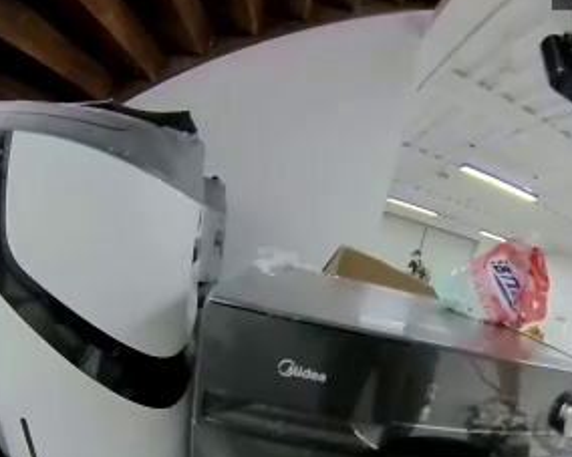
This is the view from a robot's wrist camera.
Q: How far off is the pink bag at (512,284) from point (496,280), in centimetres?
A: 4.1 centimetres
Q: How far is the pink bag at (512,284) from me, looking through this camera, in centimetres?
A: 53.3 centimetres
Q: What's the distance to point (141,97) from the camera position, in centimetres?
A: 165.0 centimetres
Q: How far apart, point to point, are point (73,288) and point (141,97), in centimetres?
A: 154.4 centimetres
Q: From the camera, how far is point (355,268), in centimetres?
A: 117.5 centimetres
Q: Is it the case that point (486,200) is closer to the camera than point (73,288)? Answer yes or no.
A: no
Q: Is point (148,168) nearer to the camera than point (299,335), or the other way round?
A: point (299,335)
